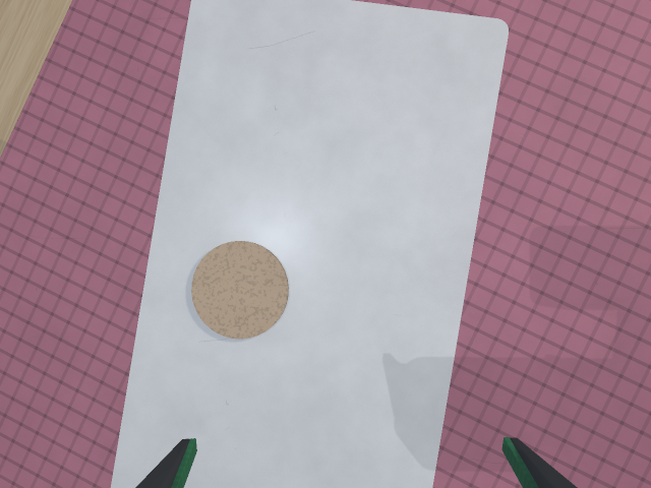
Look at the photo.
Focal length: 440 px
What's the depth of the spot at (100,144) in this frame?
15.9 in.

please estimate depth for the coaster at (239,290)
15.3 in.

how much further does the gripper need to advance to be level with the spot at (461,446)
7.8 in.

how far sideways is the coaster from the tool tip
Left: 3.2 in.

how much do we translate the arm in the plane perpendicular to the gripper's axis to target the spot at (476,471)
Right: 4.9 in, then down: 7.6 in.

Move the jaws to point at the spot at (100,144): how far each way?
Left: 8.3 in, then up: 2.9 in.

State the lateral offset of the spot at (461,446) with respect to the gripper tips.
Right: 4.4 in.

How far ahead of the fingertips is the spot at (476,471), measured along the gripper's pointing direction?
7.5 in.

